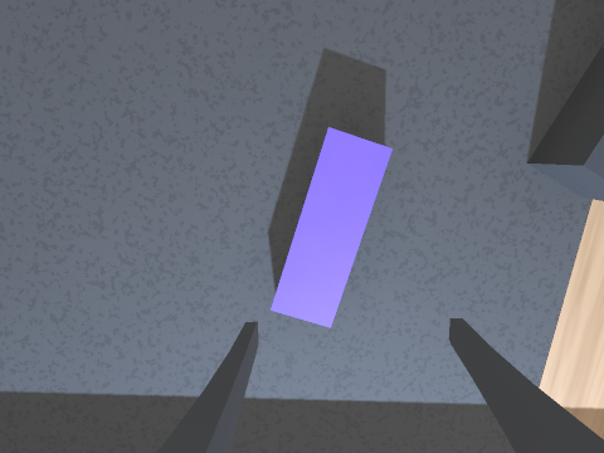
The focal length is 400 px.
What is the Euclidean distance between the block at (330, 227) and the point at (244, 52)?

4.3 inches

How much distance separates the camera from the block at (330, 227)?

8.6 inches

please estimate depth for the point at (188, 210)

9.8 inches

ok so the point at (317, 339) and the point at (587, 113), which one is further away from the camera in this shot

the point at (317, 339)

Camera-to-point at (535, 214) range?

9.4 inches

Work out how far the point at (602, 395) is from the point at (317, 339).

7.8 inches

Work out how far the point at (244, 52) is from the camera's viewpoint.

9.1 inches

